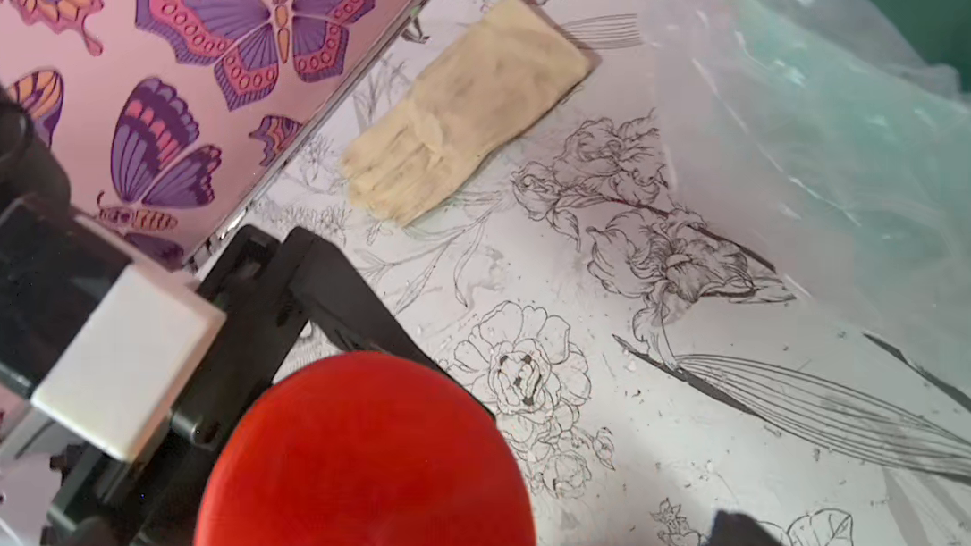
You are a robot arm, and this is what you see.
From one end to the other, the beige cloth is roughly 241 mm.
